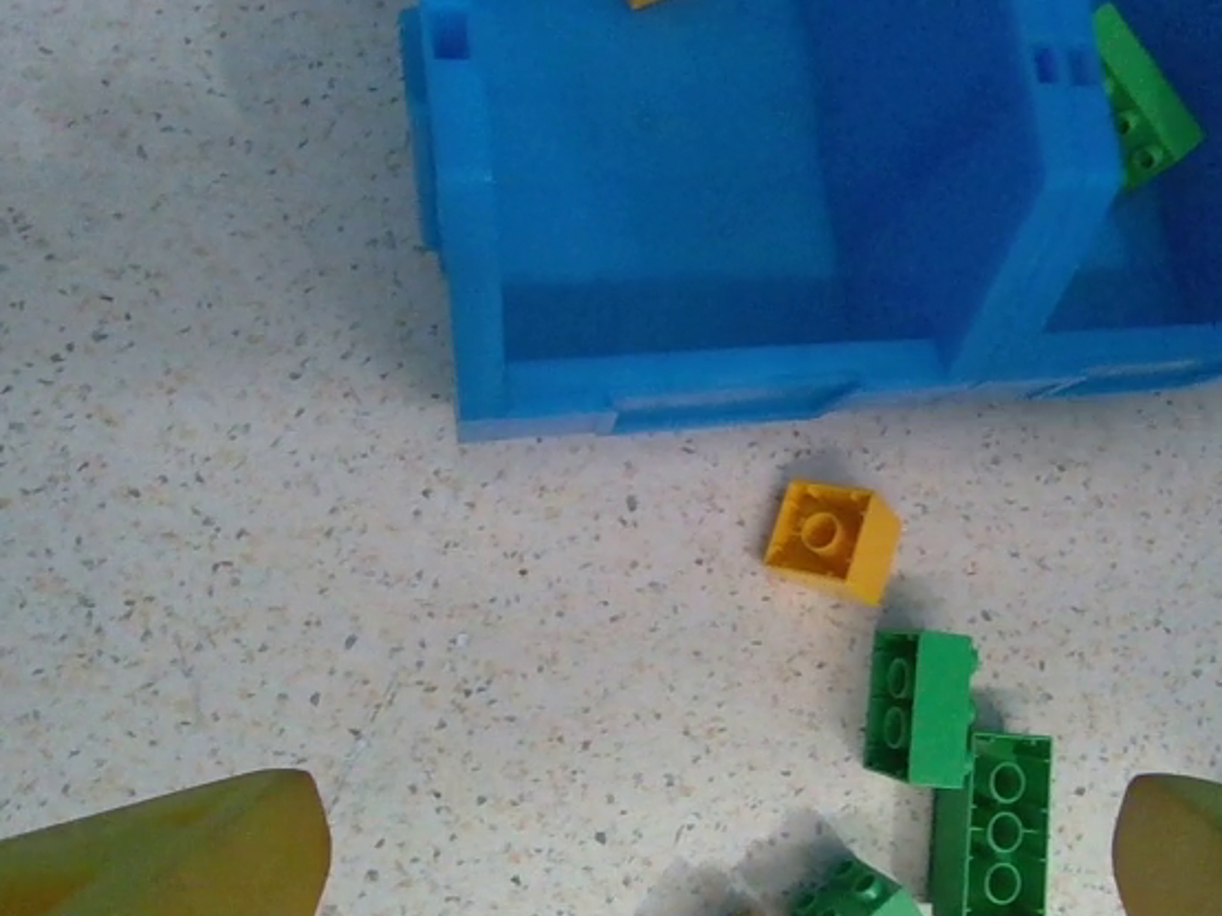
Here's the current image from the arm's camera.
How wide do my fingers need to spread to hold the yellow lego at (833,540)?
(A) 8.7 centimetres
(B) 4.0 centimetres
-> B
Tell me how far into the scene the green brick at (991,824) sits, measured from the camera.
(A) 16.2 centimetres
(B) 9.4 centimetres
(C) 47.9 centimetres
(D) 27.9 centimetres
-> D
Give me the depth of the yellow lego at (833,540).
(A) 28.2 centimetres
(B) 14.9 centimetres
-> A
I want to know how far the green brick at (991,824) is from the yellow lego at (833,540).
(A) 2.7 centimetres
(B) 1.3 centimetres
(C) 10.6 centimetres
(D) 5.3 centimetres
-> C
